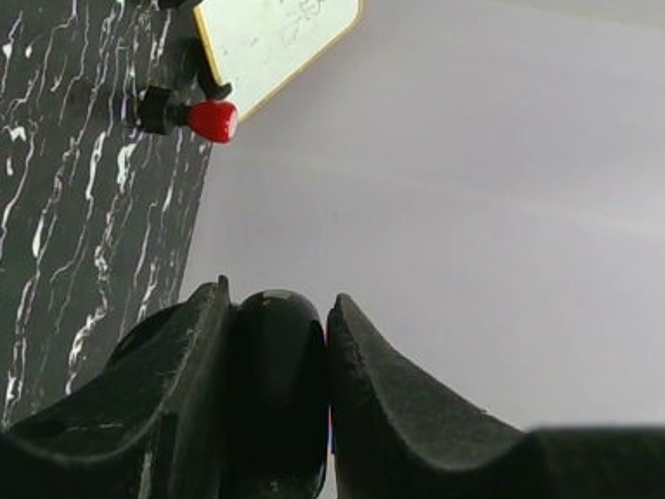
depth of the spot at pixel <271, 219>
81.5 centimetres
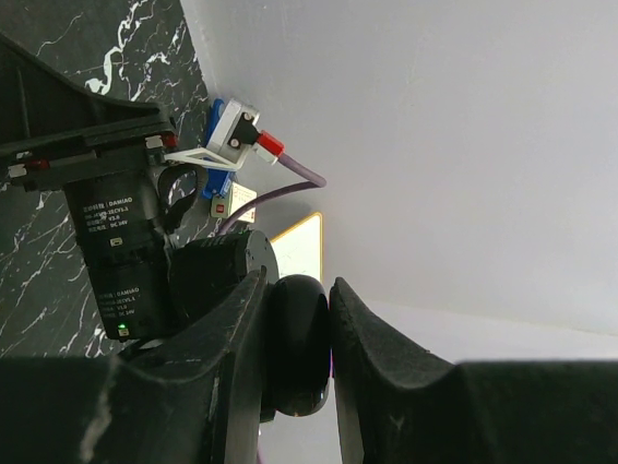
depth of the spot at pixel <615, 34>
49.2 centimetres
